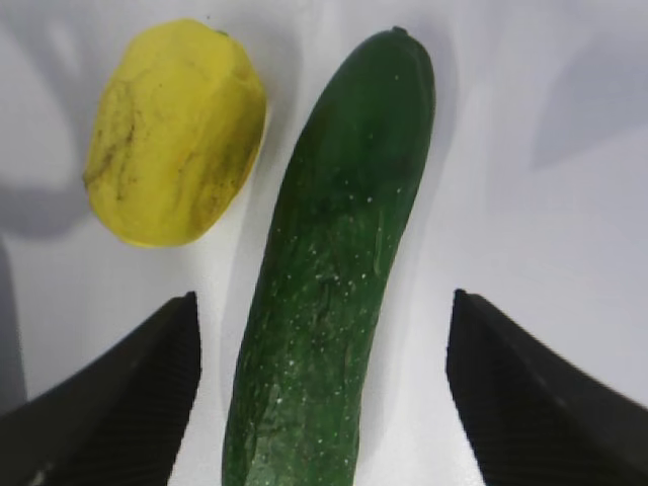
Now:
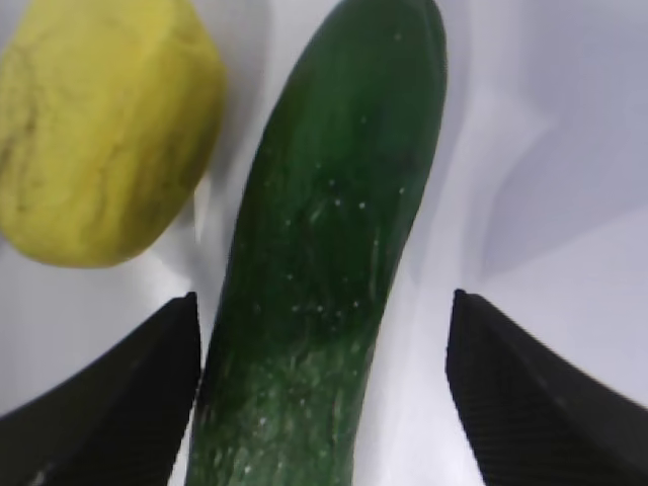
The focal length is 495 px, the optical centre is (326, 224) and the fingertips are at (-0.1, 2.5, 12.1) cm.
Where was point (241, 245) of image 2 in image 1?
[277, 229]
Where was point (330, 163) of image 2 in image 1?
[346, 168]
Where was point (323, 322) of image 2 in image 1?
[338, 288]
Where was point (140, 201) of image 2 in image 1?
[204, 196]
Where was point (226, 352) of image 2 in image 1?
[264, 310]
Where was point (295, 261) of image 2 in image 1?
[318, 241]
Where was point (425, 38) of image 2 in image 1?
[418, 79]
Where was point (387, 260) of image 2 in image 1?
[388, 243]
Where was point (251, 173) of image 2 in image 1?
[285, 176]
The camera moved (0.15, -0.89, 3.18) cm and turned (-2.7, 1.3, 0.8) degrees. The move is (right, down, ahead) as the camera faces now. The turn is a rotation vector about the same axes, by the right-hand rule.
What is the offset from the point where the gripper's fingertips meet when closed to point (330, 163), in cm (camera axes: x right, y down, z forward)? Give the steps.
In image 1: (346, 168)
Lens distortion: small
Corrected for the turn = (346, 168) rotated by (2.7, -1.3, -0.8) degrees = (334, 144)
Parallax in y = 144 - 163 = -19 px
Pixels from centre = 144 - 224 = -80 px
Depth = (focal length × move down - pixels from centre × move ahead) / parallax = (495 × (-0.89) - (-80) × 3.18) / (-19) = (-440.55 - (-254.4)) / (-19) = -186.15 / (-19) = 9.8 cm
Right of the camera = (x - centre x) × depth / focal length = (330 - 326) × 9.8 / 495 = 0.1 cm
Down from the camera = (y - centre y) × depth / focal length = (163 - 224) × 9.8 / 495 = -1.2 cm
Offset = (right, down, depth) - fingertips = (0.1, -1.2, 9.8) - (-0.1, 2.5, 12.1) = (0.2, -3.7, -2.3) cm
Between the fingers? no
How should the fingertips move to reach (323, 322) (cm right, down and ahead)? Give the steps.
In image 1: (338, 288)
Lens distortion: small
Corrected for the turn = (338, 288) rotated by (2.7, -1.3, -0.8) degrees = (327, 264)
Parallax in y = 264 - 322 = -58 px
Pixels from centre = 264 - 224 = 40 px
Depth = (focal length × move down - pixels from centre × move ahead) / parallax = (495 × (-0.89) - 40 × 3.18) / (-58) = (-440.55 - 127.2) / (-58) = -567.75 / (-58) = 9.8 cm
Right of the camera = (x - centre x) × depth / focal length = (323 - 326) × 9.8 / 495 = -0.1 cm
Down from the camera = (y - centre y) × depth / focal length = (322 - 224) × 9.8 / 495 = 1.9 cm
Offset = (right, down, depth) - fingertips = (-0.1, 1.9, 9.8) - (-0.1, 2.5, 12.1) = (0.0, -0.6, -2.3) cm
Between the fingers? maybe
